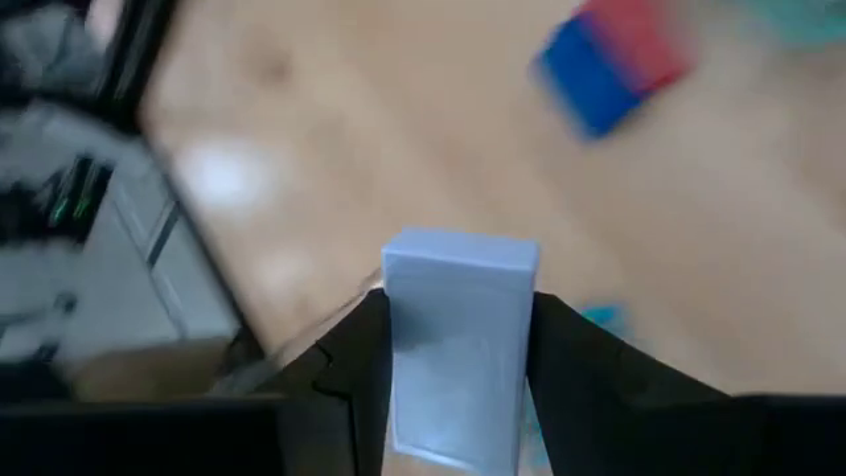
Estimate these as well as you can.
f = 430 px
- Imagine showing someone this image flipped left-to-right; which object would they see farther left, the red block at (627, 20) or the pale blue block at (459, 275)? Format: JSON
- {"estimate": "the red block"}
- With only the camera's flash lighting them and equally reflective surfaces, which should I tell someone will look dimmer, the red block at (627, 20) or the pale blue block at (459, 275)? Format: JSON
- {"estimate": "the red block"}
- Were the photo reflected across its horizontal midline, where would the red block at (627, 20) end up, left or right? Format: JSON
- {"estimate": "right"}
